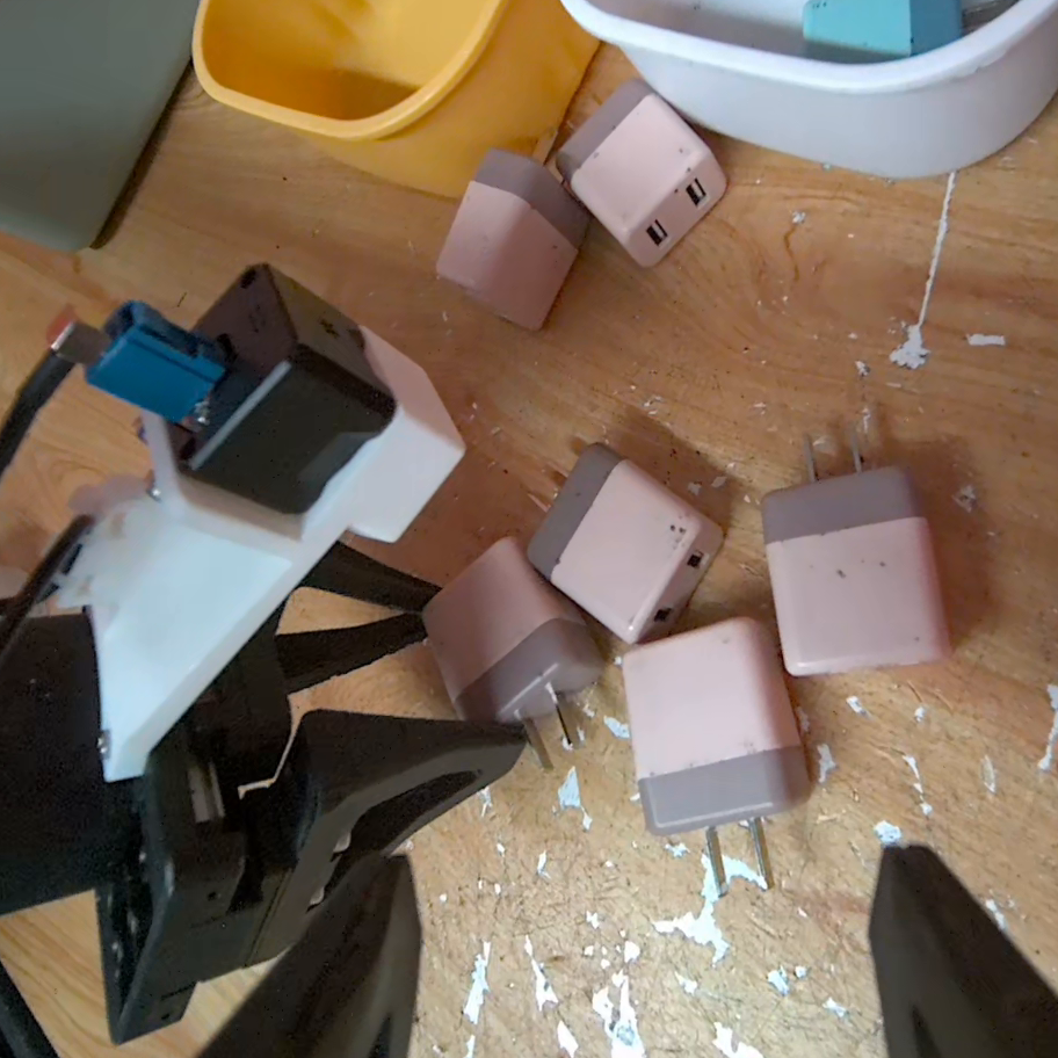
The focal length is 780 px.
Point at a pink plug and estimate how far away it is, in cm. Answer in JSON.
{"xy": [639, 167], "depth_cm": 26.0}
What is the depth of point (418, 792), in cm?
21.6
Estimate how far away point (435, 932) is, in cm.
24.9
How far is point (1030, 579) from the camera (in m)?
0.204
